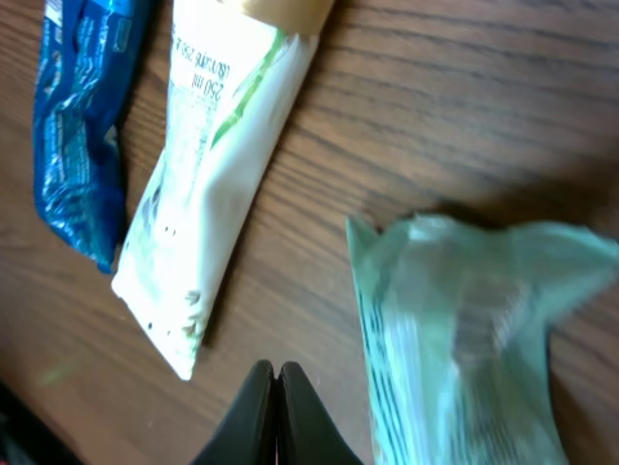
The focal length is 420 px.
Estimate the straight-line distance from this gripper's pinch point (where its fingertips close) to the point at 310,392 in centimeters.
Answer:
2.0

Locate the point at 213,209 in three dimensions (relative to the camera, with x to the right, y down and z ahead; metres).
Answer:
(-0.038, -0.009, 0.161)

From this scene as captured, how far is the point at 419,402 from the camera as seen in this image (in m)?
0.124

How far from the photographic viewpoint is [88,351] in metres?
0.305

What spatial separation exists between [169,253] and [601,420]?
16.9 cm

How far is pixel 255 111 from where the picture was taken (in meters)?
0.136

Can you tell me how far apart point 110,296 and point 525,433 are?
0.241 metres

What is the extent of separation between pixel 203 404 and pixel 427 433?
17.0 centimetres

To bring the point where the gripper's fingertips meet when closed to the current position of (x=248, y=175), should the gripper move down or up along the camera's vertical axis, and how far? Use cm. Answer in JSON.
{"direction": "up", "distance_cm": 5.7}

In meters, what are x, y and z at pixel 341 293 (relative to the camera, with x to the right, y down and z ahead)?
(0.013, 0.026, 0.183)

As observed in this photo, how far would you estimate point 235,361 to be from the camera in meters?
0.228

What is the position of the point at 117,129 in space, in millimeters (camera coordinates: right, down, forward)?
(-104, -56, 218)

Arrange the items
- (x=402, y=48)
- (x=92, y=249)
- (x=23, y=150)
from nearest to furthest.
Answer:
(x=402, y=48)
(x=92, y=249)
(x=23, y=150)

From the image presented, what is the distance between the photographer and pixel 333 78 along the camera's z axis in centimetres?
15.6

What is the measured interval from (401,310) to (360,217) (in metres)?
0.053

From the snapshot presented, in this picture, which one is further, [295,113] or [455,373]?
[295,113]

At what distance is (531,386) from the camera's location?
14.2 centimetres

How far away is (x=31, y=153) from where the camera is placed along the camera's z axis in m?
0.264

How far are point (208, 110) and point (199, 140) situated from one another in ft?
0.036

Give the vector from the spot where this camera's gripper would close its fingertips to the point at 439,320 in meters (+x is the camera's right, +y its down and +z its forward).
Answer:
(0.044, -0.010, 0.024)

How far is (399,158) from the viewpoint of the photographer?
154 millimetres

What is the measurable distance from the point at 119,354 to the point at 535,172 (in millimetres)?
274

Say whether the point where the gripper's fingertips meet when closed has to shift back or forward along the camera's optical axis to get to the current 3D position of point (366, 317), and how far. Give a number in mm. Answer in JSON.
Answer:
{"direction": "forward", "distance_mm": 42}

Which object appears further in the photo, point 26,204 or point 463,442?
point 26,204

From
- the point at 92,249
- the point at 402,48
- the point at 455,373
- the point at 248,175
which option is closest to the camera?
the point at 455,373

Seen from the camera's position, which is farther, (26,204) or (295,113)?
(26,204)

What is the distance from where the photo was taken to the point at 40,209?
20.5 cm
